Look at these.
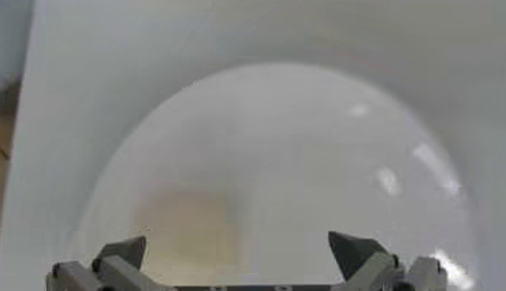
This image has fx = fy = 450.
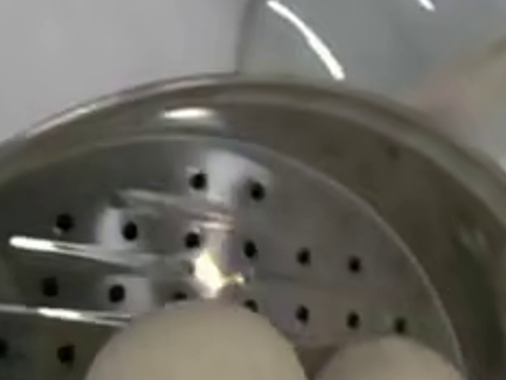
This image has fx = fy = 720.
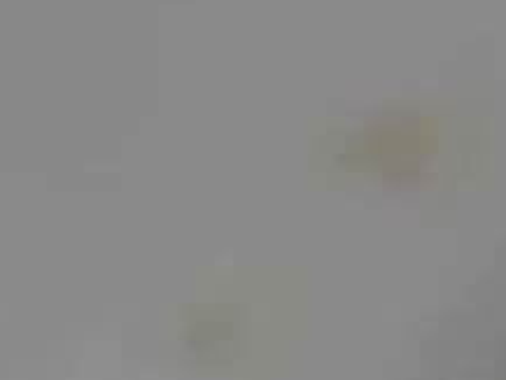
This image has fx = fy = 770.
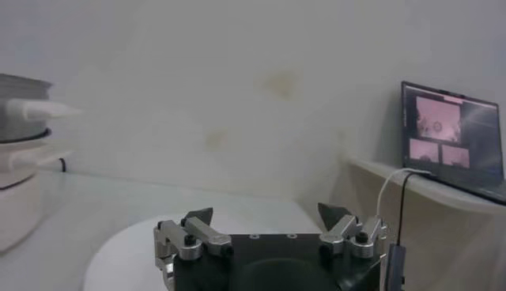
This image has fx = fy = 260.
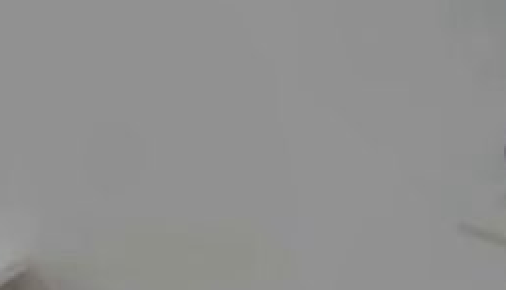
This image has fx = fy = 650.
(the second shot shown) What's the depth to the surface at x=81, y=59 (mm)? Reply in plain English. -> Seen from the camera, the surface at x=81, y=59 lies at a depth of 407mm.
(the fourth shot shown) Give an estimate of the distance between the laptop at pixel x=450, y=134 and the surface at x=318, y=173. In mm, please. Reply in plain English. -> Measured point to point, the laptop at pixel x=450, y=134 and the surface at x=318, y=173 are 409mm apart.
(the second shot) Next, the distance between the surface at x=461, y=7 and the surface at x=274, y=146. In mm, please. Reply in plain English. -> Measured point to point, the surface at x=461, y=7 and the surface at x=274, y=146 are 300mm apart.
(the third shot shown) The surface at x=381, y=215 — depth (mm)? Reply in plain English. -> The range from the camera to the surface at x=381, y=215 is 710mm.
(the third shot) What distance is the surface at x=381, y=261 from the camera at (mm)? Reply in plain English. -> The range from the camera to the surface at x=381, y=261 is 709mm.
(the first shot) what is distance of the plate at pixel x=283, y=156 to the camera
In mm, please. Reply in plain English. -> The camera sees the plate at pixel x=283, y=156 at a depth of 362mm.
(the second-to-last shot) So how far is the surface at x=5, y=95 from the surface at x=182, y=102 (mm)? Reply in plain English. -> The straight-line distance between the surface at x=5, y=95 and the surface at x=182, y=102 is 398mm.
